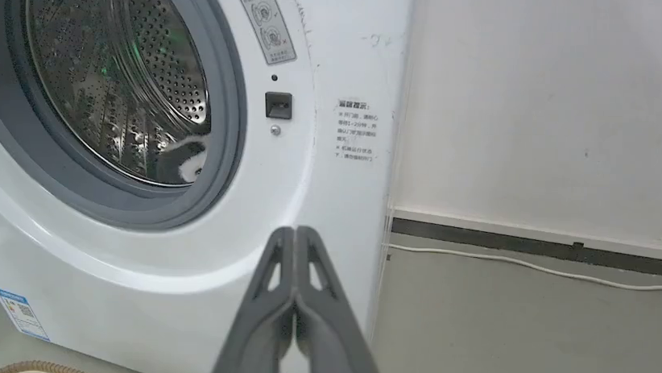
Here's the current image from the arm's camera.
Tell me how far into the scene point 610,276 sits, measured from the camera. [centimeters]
approx. 84.9 cm
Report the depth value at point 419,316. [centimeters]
approx. 75.6 cm
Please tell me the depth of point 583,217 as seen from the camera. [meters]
approx. 0.844 m
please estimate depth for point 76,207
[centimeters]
approx. 45.1 cm
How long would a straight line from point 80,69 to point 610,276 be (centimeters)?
approx. 101.6 cm
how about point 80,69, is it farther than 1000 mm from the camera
no
